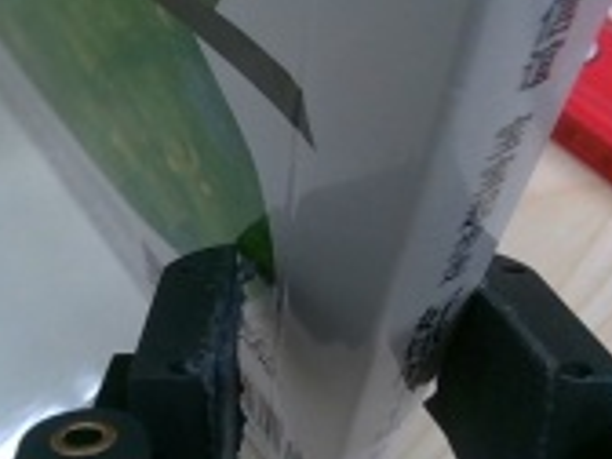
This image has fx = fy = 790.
what is distance of the spot at 78,285 to the camera
6.5 inches.

Which one is more distant from the lens: the spot at 100,256 or the spot at 413,136?
The spot at 100,256.

Estimate depth: the spot at 300,147.
3.0 inches.

